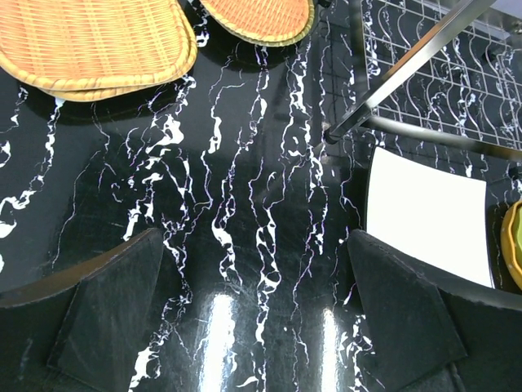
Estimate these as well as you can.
- left/right shift for the top woven plate at (60, 45): Left: 22 cm.
- the round woven plate at (262, 22) distance from fingertips: 40 cm.
- forward reach from the fingertips to the top woven plate at (60, 45): 27 cm.
